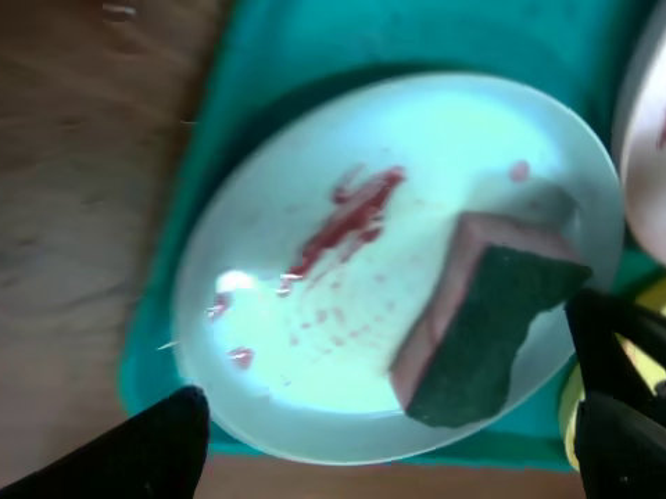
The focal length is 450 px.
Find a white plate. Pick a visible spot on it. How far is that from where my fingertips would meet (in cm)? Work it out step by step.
Where the fingertips would meet: pixel (387, 410), depth ≈ 9.5 cm
White plate: pixel (454, 125), depth ≈ 16.4 cm
Ahead = object depth − fingertip depth = 16.4 − 9.5 = 6.9 cm
Right of the fingertips ≈ 2.4 cm
Down from the fingertips ≈ -8.0 cm
Straight-line distance = √(ahead² + right² + down²) = √(6.9² + 2.4² + (-8.0)²) = 10.8 cm
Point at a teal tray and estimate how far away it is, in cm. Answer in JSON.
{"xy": [305, 50], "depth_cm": 14.0}
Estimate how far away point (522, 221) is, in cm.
19.7
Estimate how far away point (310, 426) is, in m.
0.217
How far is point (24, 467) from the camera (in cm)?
19.3
